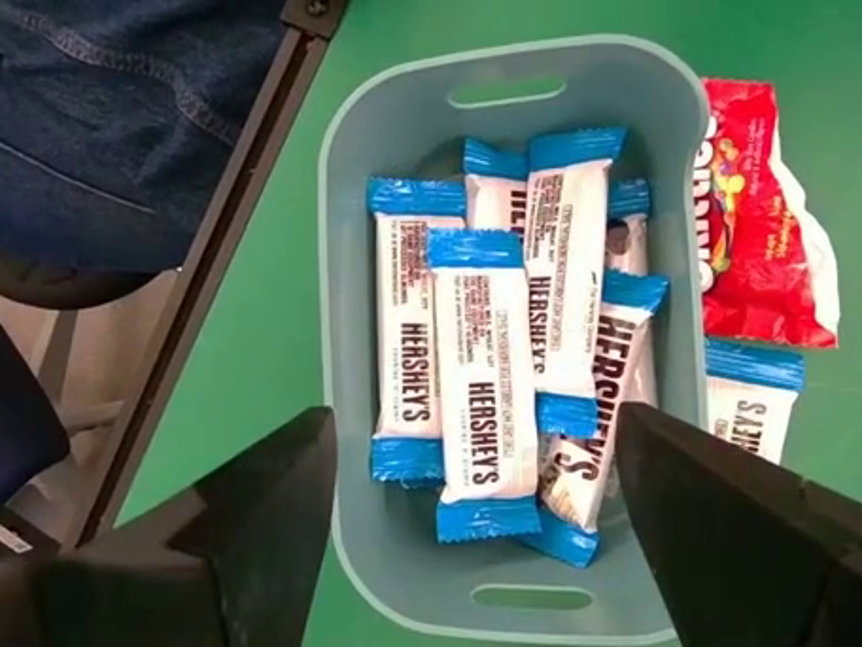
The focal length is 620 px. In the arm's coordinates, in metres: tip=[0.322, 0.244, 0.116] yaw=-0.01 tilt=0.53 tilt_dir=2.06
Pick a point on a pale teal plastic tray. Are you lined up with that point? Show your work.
Pale teal plastic tray: at (401, 123)
Spot straight below the gripper: (518, 427)
Offset right in the image ≈ -0.032 m
Offset up in the image ≈ 0.092 m
Image right, in the arm's axes = (cos(yaw), sin(yaw)) = (cos(-0.01), sin(-0.01)) = (1.000, -0.010)
Image up, in the arm's axes = (-sin(yaw), cos(yaw)) = (0.010, 1.000)
Move = offset right · image right + offset up · image up = -0.032 · (1.000, -0.010) + 0.092 · (0.010, 1.000) = (-0.031, 0.092) m
New position = tip + move = (0.322, 0.244) + (-0.031, 0.092) = (0.291, 0.336) m
Length of the move = √((-0.031)² + 0.092²) = 0.097 m
Lined up (within 0.02 m)? 0.097 ≥ 0.02, so no
